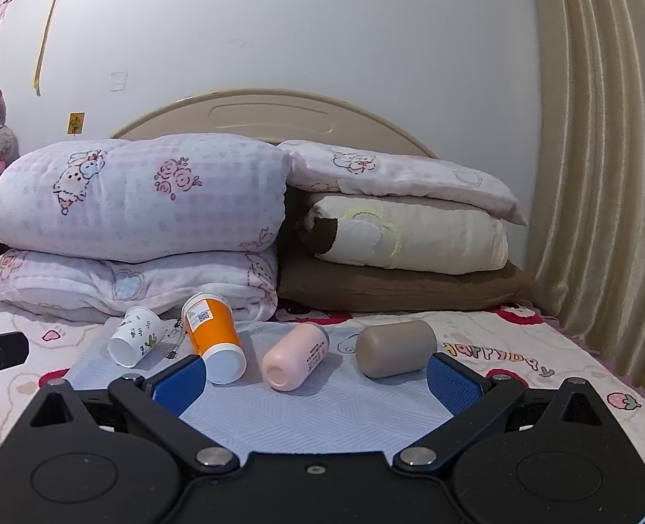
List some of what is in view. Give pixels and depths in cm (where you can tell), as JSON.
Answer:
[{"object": "curtain", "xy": [612, 167]}, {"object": "small white floral paper cup", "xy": [137, 336], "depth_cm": 43.3}, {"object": "orange cup", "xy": [215, 335], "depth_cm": 43.2}, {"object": "pink cup", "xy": [297, 355], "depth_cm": 42.9}, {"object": "brown cup", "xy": [396, 348], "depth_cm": 45.4}]

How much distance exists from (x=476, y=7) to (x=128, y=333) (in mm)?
1605

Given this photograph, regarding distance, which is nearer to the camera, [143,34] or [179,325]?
[179,325]

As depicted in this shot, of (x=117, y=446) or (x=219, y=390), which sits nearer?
(x=117, y=446)

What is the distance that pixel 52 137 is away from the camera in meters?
1.006

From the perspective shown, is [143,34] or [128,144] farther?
[143,34]

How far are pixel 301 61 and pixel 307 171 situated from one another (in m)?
0.634

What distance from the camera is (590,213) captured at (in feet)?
3.030

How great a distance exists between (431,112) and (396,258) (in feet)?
2.388

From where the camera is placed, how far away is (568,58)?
896mm

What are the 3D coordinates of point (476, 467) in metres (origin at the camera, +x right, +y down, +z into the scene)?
(0.028, 0.037, 0.050)

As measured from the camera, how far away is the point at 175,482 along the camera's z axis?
0.150 ft

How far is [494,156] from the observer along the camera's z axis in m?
1.208

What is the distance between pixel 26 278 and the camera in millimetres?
478

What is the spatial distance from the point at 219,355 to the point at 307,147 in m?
0.493

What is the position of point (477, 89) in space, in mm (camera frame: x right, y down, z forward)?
(608, -683, 1135)

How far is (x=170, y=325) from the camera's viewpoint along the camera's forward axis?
0.548 metres

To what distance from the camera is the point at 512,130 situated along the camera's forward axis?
1.187 meters
